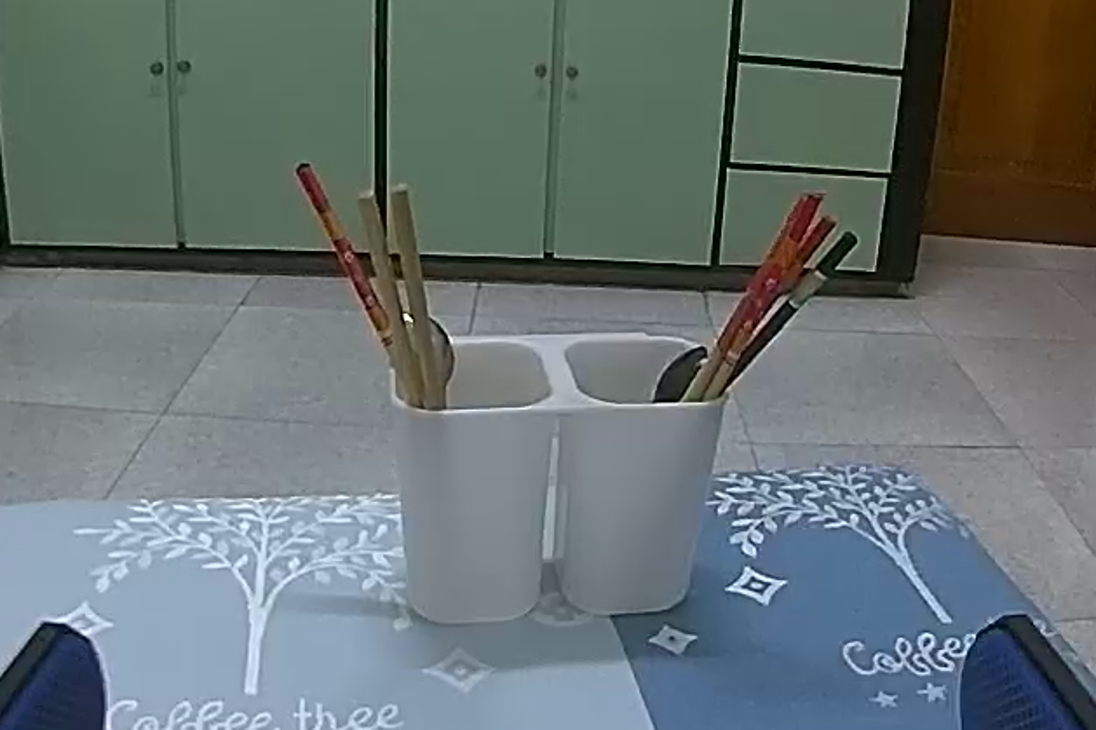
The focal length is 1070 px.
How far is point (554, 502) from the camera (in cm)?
50.4
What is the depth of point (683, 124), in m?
2.219
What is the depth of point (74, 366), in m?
1.882
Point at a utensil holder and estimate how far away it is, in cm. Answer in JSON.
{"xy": [467, 460], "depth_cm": 46.6}
